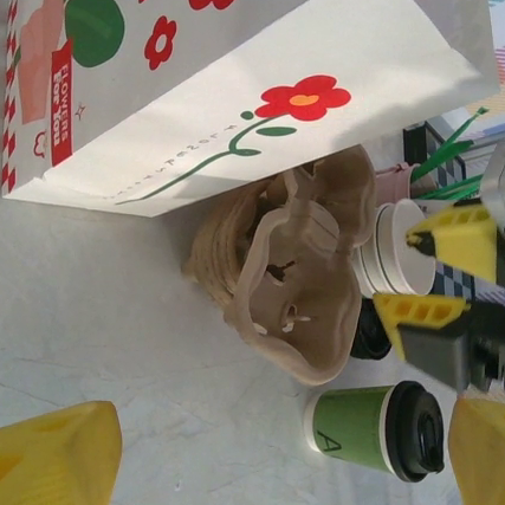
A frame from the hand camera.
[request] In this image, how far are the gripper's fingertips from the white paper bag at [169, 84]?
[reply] Around 0.137m, I'd say.
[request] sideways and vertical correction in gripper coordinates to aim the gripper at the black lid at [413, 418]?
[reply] Move 0.118m to the right and 0.242m down.
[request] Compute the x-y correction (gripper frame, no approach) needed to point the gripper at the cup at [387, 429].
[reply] You'd move 0.094m to the right and 0.248m down.
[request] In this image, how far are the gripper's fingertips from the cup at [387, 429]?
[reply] Around 0.349m, I'd say.
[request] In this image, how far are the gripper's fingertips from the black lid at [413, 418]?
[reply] Around 0.357m, I'd say.
